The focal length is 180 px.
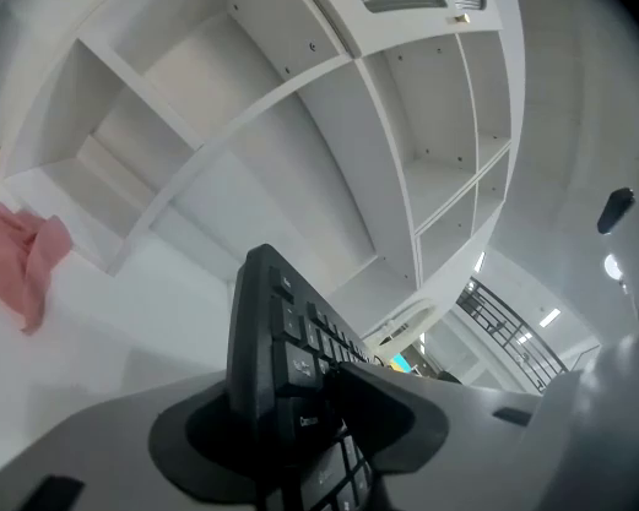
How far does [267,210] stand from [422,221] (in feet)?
1.395

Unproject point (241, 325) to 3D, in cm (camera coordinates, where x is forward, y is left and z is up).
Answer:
(8.4, 3.9, -3.5)

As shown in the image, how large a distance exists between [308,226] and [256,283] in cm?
52.2

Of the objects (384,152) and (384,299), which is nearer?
(384,152)

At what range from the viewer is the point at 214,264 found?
498mm

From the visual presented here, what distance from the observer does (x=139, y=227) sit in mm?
196

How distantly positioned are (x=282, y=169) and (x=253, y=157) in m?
0.085

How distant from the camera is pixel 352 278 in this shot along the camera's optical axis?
814mm

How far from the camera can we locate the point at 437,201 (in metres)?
0.478

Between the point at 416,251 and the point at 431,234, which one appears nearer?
the point at 416,251

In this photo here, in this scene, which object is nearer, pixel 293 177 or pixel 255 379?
pixel 255 379

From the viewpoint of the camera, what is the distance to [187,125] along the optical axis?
17.4cm

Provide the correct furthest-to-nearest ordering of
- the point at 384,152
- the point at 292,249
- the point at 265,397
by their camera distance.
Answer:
the point at 292,249 → the point at 384,152 → the point at 265,397

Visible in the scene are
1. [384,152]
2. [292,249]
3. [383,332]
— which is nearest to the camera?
[384,152]

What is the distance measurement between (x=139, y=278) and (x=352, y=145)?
1.710ft

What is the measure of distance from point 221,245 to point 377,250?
1.987 ft

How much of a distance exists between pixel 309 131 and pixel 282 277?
1.617 feet

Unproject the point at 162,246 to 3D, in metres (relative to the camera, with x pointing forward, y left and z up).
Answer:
(0.369, 0.386, 0.030)

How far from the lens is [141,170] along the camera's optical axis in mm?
309

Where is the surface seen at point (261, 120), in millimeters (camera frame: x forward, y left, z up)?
(393, 133, 335)

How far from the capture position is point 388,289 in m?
0.705

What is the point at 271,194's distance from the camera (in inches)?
19.77

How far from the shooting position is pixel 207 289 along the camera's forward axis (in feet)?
1.407
